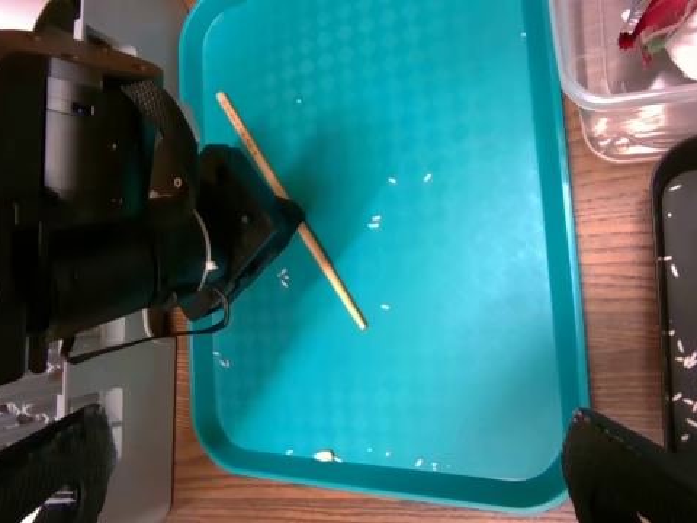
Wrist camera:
I'd like to know the distance between point 691,223 and the black tray at 689,189. (in centimeters)
About 1.9 centimetres.
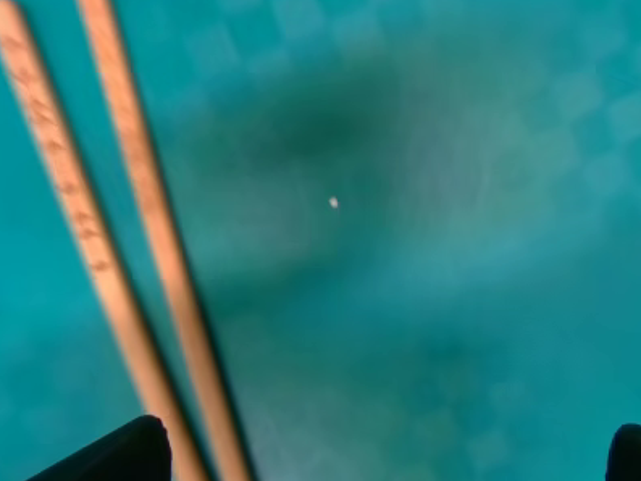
I'd like to know the distance between point 217,349 and point 624,225. (in centimeters)
About 12.3 centimetres.
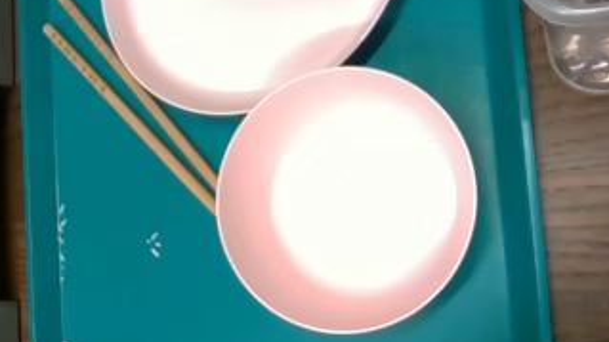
I'd like to know the distance between point 149,211 and point 480,41. (in centimeters)
About 20.5 centimetres.
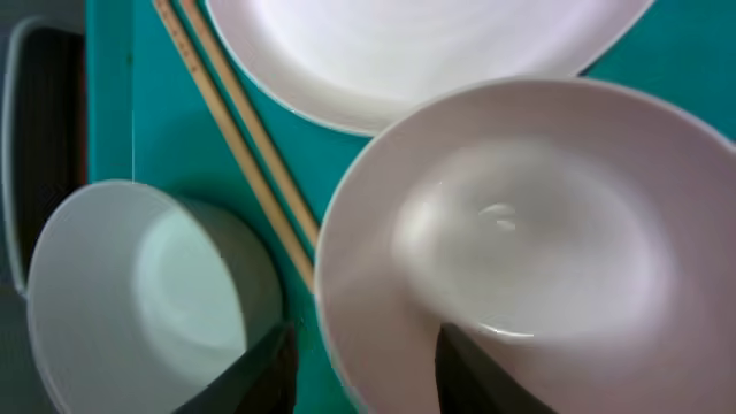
I'd like to know the distance between the white bowl at 506,243 and point 110,66. (in centimeters)
About 21.9 centimetres.
